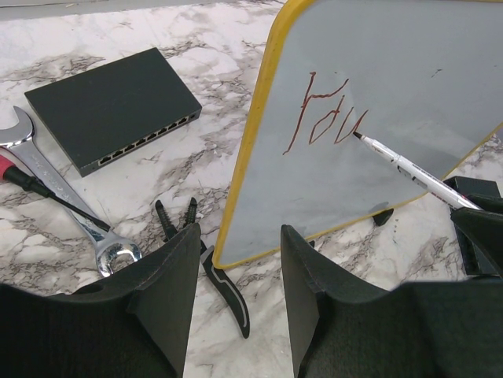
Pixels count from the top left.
How long is the black box at pixel (105,110) at its longest point, in centimetres?
=> 16 cm.
Please estimate how far the wrench at pixel (16,139) lies from the black box at pixel (105,110). Use centimetres.
=> 9 cm.
Camera distance of the red-handled screwdriver at pixel (11,173), in centimetres?
=> 29 cm.
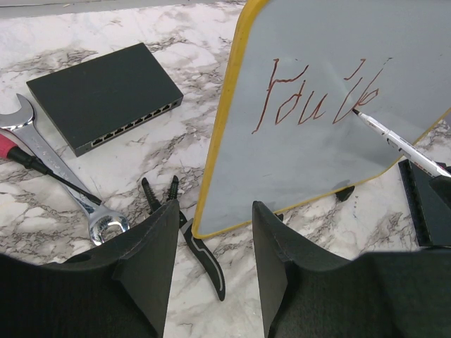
Please estimate how far the wrench at pixel (19,123) lies from the black box at pixel (94,100). Use centimetres.
=> 9 cm.
Camera distance of the black box at pixel (94,100), in centimetres?
=> 34 cm.
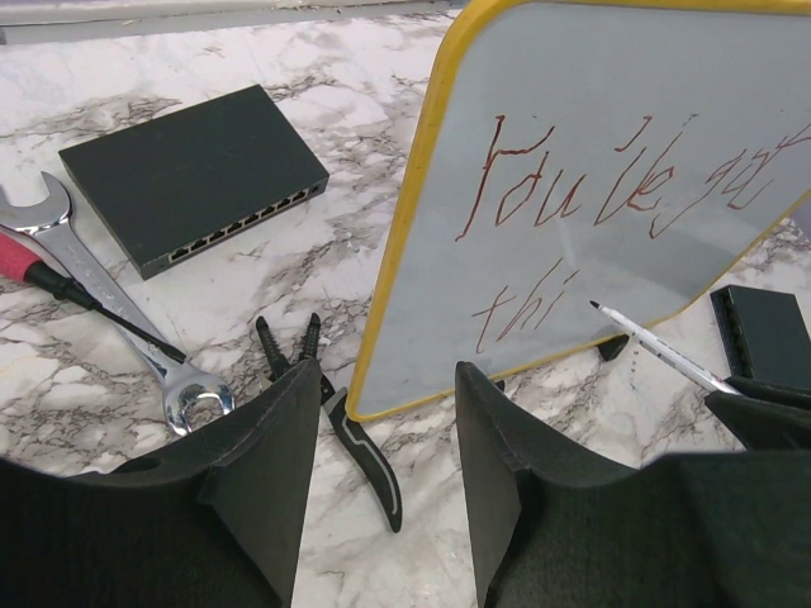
Please estimate how far the red-handled screwdriver at pixel (20,265) lies from the wrench at pixel (43,222). Use centimetres.
=> 4 cm.
Camera distance of the red-handled screwdriver at pixel (20,265), in centimetres?
=> 31 cm.
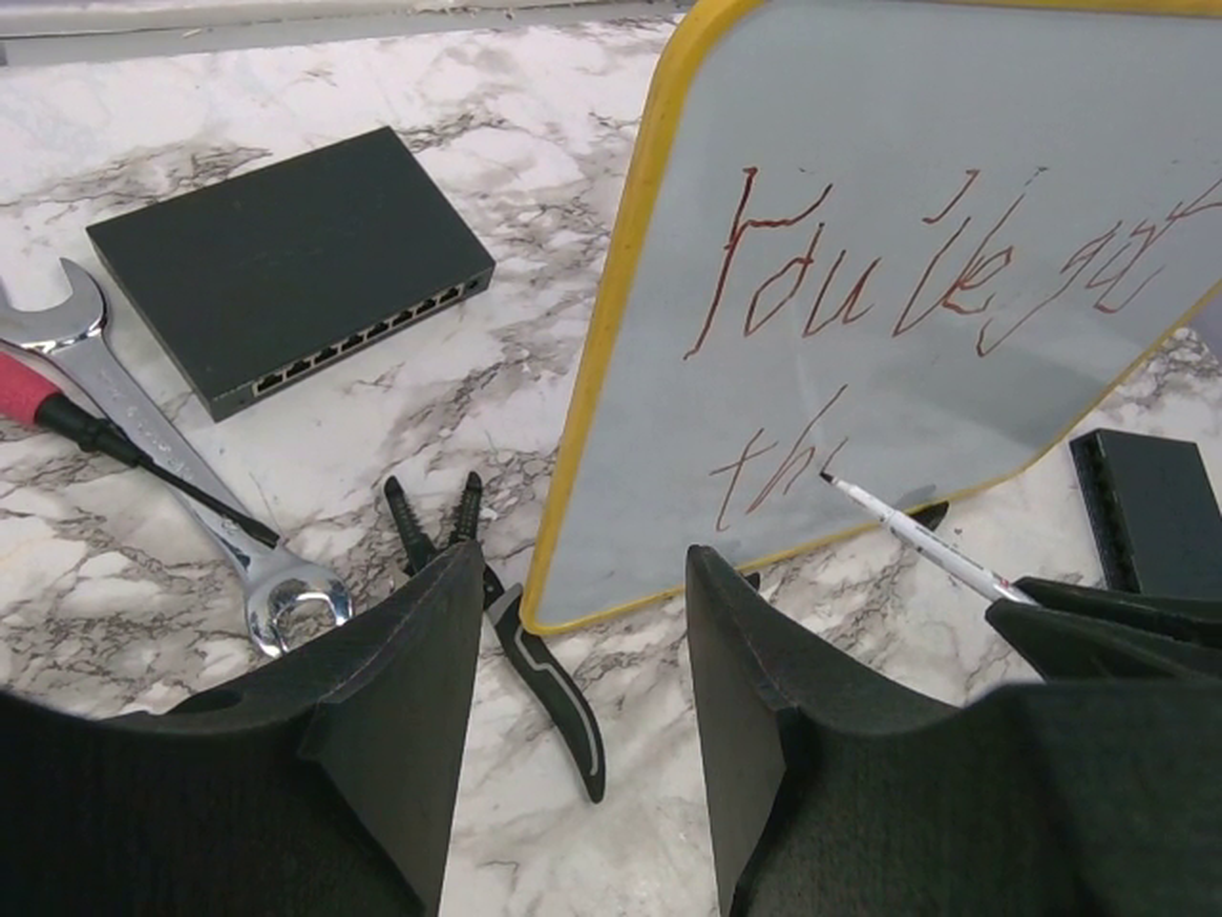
Please estimate how far the black box at pixel (270,272) lies from the wrench at pixel (65,335). Use centimetres.
=> 9 cm.
Camera distance of the wrench at pixel (65,335), in centimetres?
=> 33 cm.
